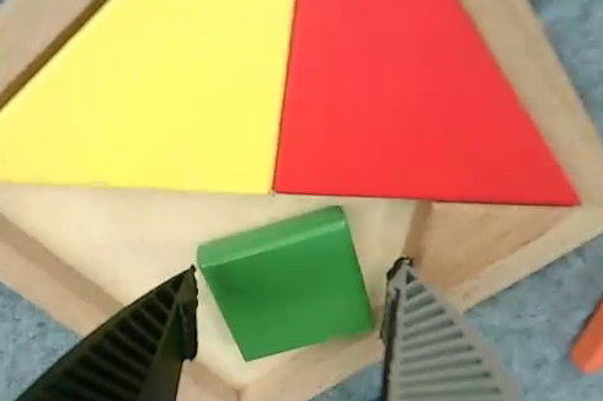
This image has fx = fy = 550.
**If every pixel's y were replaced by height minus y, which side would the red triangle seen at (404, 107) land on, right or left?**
right

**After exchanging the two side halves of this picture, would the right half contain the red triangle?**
no

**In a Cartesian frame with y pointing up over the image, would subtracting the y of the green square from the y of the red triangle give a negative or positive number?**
positive

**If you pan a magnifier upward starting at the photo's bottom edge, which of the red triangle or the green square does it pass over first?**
the green square

